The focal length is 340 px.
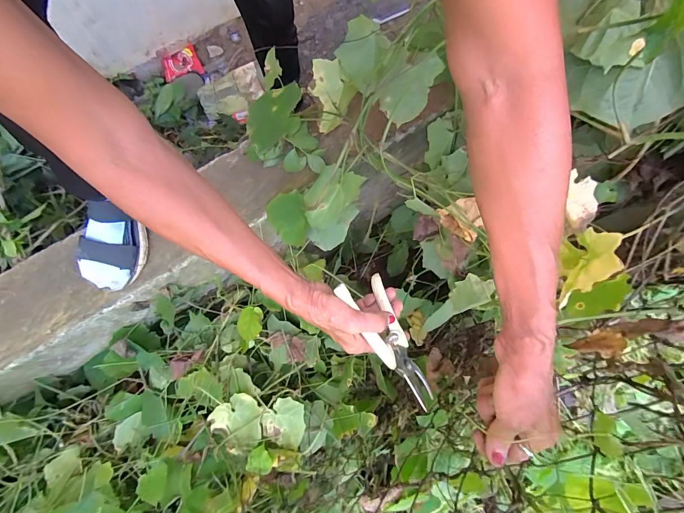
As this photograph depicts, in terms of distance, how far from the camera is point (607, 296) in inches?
14.98

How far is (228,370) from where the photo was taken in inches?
25.72

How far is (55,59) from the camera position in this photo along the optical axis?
209 mm

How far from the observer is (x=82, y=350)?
2.078 ft

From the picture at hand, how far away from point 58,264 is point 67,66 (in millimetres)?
501

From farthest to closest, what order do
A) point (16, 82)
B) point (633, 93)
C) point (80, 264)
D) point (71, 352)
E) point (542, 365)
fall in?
point (71, 352) > point (80, 264) > point (633, 93) > point (542, 365) > point (16, 82)

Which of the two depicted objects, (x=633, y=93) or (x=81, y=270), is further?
(x=81, y=270)

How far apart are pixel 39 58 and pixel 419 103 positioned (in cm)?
43.5

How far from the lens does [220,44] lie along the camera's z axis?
1.05m

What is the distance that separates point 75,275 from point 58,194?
1.325 feet

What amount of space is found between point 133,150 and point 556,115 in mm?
304

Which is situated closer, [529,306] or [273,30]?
[529,306]

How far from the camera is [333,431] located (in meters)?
0.62

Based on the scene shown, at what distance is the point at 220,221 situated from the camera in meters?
0.30

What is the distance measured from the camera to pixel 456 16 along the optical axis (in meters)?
0.21

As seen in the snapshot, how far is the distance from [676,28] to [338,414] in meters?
0.65

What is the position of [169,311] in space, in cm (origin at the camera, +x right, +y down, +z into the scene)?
(-32.7, 10.5, 64.0)

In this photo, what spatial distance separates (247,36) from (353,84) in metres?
0.68

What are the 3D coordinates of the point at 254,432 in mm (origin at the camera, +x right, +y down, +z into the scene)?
(-156, 314, 603)

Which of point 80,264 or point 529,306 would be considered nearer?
point 529,306

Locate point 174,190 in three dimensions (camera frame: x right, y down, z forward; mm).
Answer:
(-140, -55, 281)

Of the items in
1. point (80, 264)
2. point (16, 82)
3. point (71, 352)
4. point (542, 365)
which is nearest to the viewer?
point (16, 82)

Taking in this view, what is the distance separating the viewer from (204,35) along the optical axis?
106.6cm
